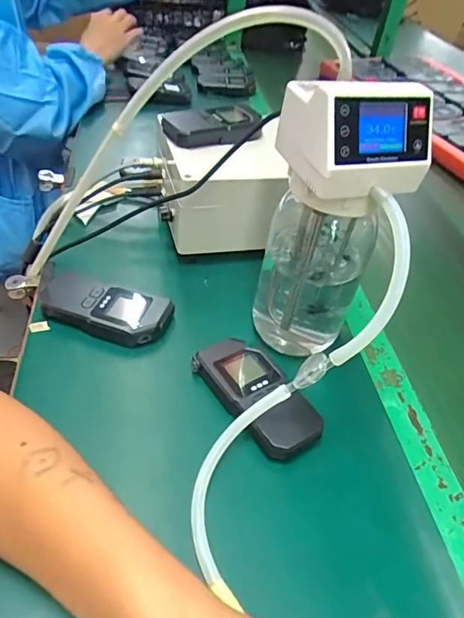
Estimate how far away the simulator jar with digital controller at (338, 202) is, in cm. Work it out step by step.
Edges: (355, 80), (319, 353)
Real size ≈ 22.3 cm
Size in the image = √((355 - 319)² + (353 - 80)²) = 275 px
Focal length ≈ 460 px
Depth = focal length × real size / size in the image = 460 × 22.3 / 275 = 37.3 cm
